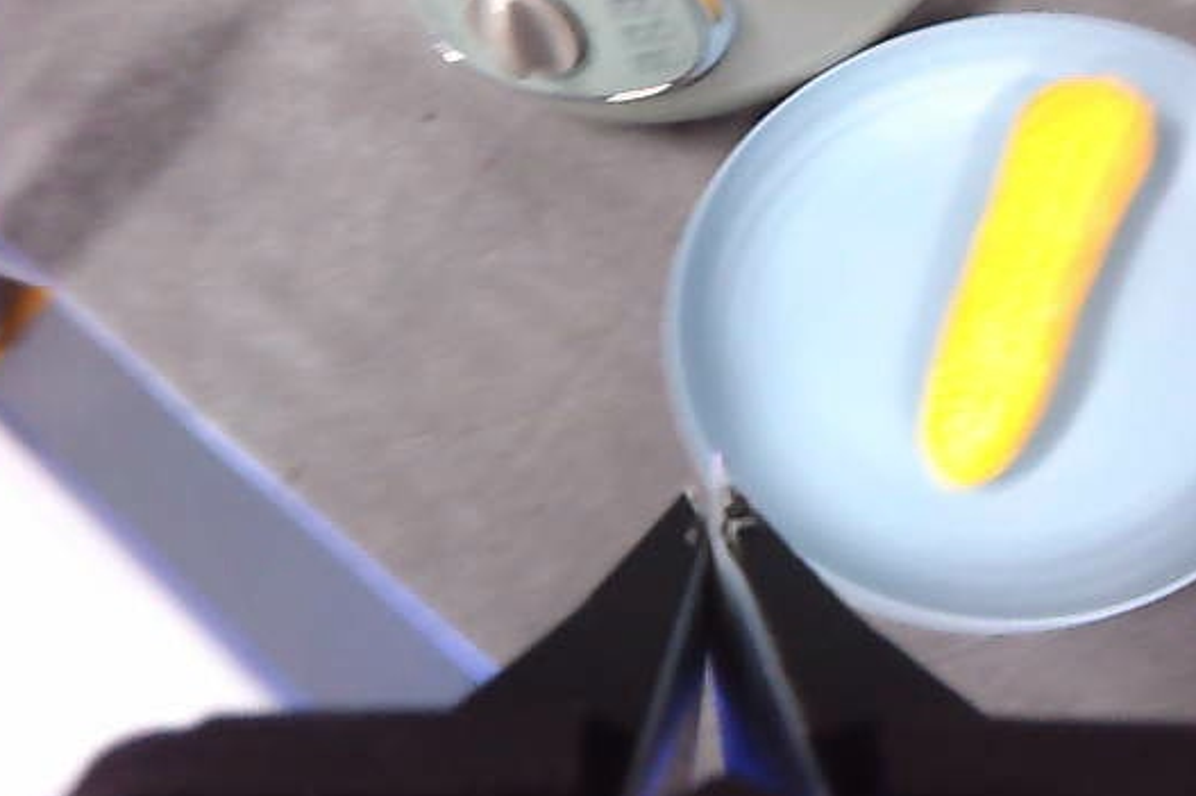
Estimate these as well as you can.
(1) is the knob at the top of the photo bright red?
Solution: no, the knob is a greyish-beige colour.
(2) Grasp planning: width of the yellow-orange corn near (1036, 280)?
Solution: Approximately 1.4 inches
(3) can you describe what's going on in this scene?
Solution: a black gripper points in from the bottom over a surface covered with greyish cloth. on the right there's a light blue plate holding a long yellow object, and at the top is part of a pale green item with a knob. a blue-grey strip runs along the lower left next to a bright white area.
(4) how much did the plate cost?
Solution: can't tell from the photo.
